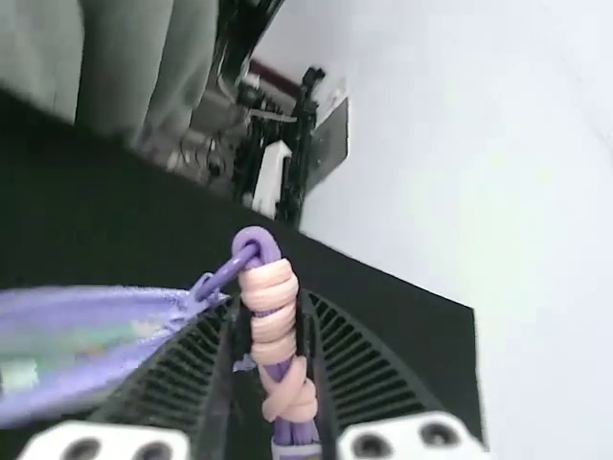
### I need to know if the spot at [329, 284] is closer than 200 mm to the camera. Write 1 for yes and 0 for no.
0

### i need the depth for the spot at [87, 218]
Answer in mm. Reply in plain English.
Roughly 373 mm from the viewpoint.

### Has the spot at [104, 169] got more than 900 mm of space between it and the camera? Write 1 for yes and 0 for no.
0

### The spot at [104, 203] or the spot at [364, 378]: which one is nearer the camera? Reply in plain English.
The spot at [364, 378] sits closer.

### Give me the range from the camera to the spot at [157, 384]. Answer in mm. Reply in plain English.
The camera is 91 mm from the spot at [157, 384].

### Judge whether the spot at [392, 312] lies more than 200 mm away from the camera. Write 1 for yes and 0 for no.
1

